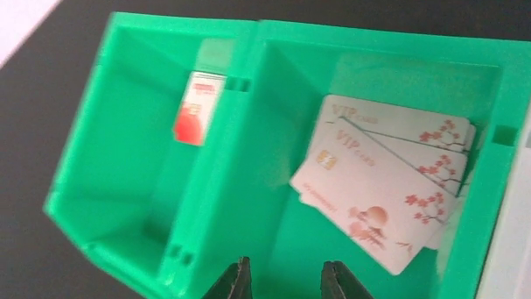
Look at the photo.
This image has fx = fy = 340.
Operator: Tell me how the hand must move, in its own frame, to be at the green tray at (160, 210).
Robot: left by 4.0 in, down by 3.5 in and forward by 6.3 in
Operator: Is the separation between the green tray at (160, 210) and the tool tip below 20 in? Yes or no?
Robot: yes
